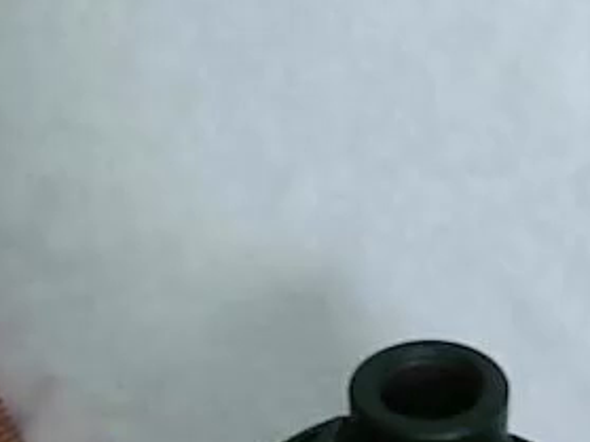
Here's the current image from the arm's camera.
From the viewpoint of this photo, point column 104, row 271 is 6.3 inches away.
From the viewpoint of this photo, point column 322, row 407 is 5.9 inches away.
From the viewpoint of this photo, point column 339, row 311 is 5.9 inches away.
